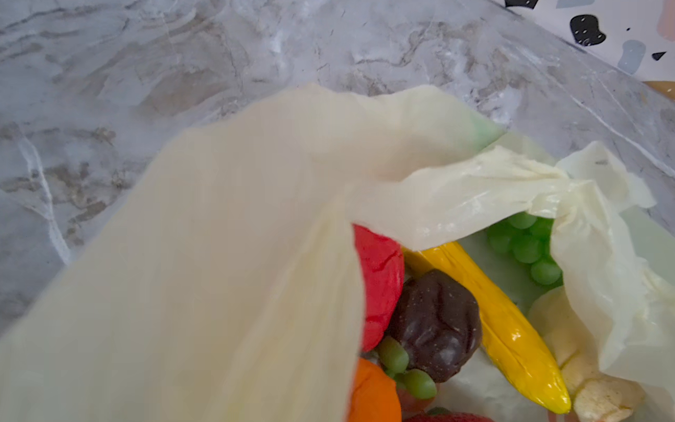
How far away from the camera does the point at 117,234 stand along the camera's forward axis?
19.1cm

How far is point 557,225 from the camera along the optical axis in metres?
0.214

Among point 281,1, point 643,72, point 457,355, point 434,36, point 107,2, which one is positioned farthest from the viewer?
point 643,72

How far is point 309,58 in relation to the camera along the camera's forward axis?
297 mm

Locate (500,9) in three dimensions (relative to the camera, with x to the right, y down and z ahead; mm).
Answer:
(172, -197, 415)

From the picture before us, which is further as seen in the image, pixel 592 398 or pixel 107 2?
pixel 107 2

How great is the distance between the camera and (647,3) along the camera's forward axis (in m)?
0.430

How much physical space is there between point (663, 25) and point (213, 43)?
49.1 cm

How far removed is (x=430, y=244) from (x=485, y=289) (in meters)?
0.049

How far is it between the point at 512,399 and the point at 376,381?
0.399ft

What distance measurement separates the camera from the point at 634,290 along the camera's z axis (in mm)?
203

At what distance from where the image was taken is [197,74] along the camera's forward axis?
25.8 cm

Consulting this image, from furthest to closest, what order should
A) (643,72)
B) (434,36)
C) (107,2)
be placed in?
(643,72) → (434,36) → (107,2)

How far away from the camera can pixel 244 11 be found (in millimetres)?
296

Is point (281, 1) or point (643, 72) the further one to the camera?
point (643, 72)

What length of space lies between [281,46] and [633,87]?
0.408m

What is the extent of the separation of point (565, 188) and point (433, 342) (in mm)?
113

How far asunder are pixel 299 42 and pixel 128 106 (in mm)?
139

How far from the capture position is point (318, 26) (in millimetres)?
315

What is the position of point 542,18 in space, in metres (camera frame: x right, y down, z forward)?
(0.241, -0.210, 0.461)

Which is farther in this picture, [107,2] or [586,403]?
[107,2]

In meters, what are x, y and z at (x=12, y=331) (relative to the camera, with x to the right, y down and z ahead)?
(-0.159, 0.055, 0.159)

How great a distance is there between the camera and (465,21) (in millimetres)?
385
